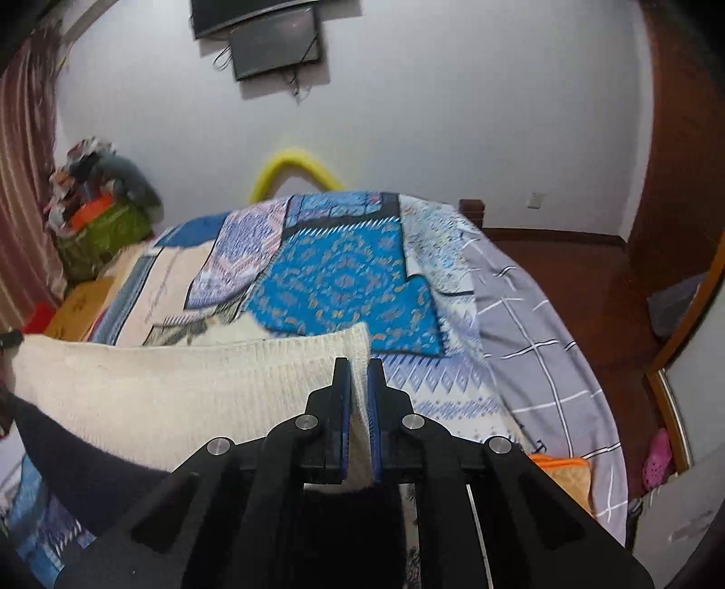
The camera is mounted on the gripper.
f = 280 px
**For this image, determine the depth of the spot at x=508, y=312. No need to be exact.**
35 cm

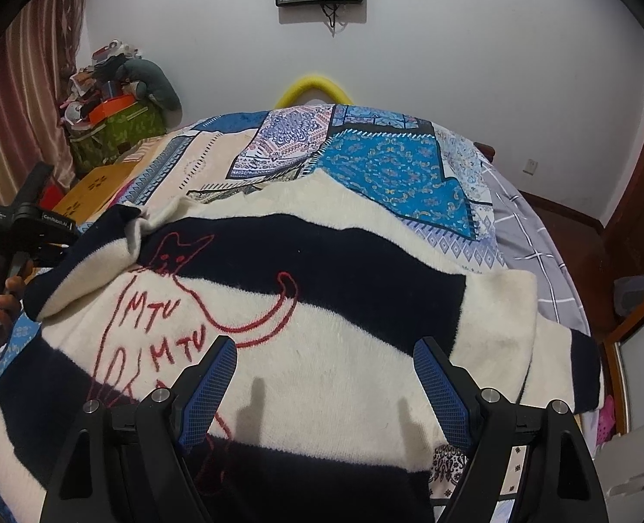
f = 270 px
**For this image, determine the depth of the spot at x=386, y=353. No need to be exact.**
18 cm

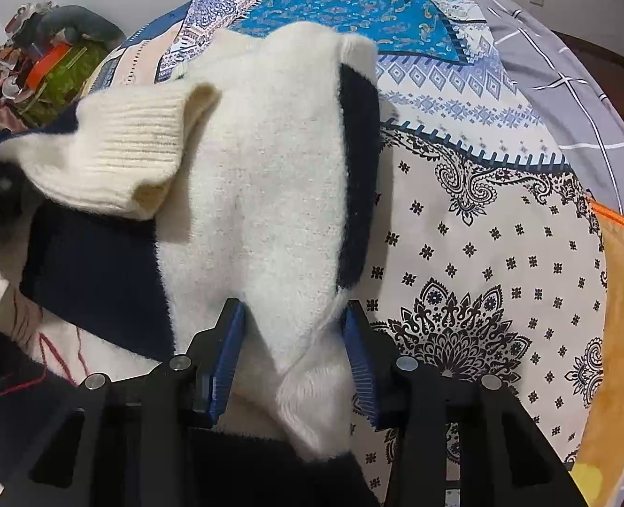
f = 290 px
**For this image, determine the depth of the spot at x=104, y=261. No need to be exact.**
10 cm

